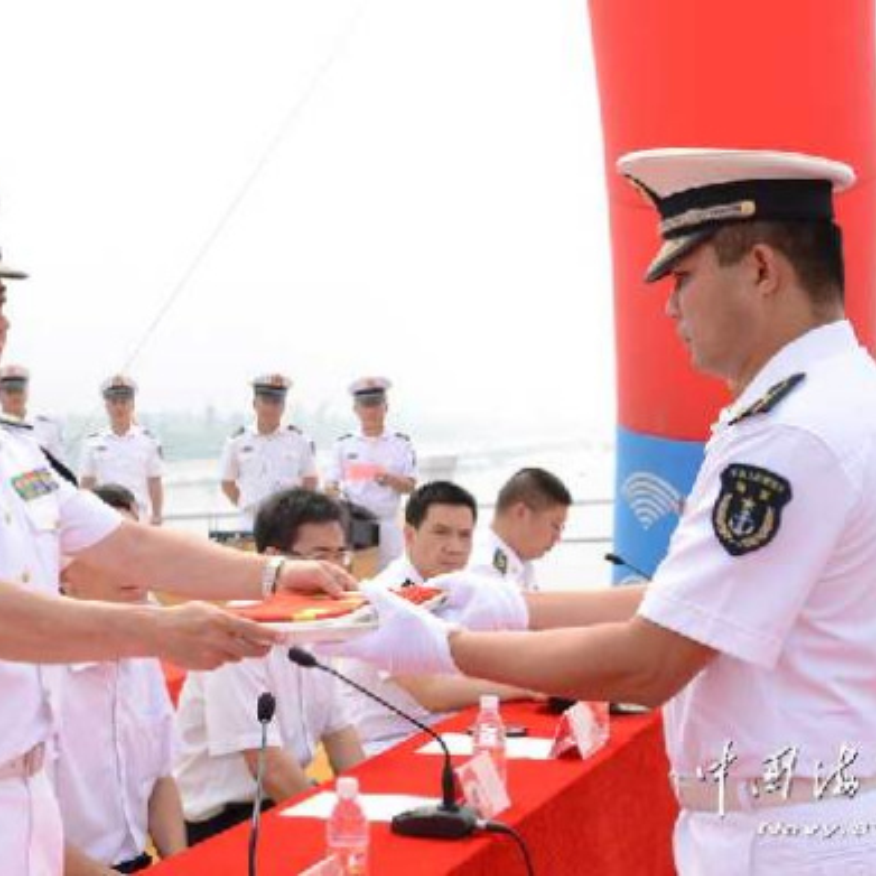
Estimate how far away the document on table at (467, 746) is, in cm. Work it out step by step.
Opposite edges: (424, 744), (552, 750)
True size ≈ 25.4 cm
Size in the image = sqrt((552 - 424)^2 + (750 - 744)^2) = 128 px
Focal length ≈ 1370 px
Distance from the camera = focal length * true size / size in the image = 1370 * 25.4 / 128 = 271.9 cm
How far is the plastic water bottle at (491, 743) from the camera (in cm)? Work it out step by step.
Opposite edges: (496, 695), (502, 781)
True size ≈ 15.6 cm
Size in the image = sqrt((502 - 496)^2 + (781 - 695)^2) = 86 px
Distance from the camera = focal length * true size / size in the image = 1370 * 15.6 / 86 = 248.5 cm
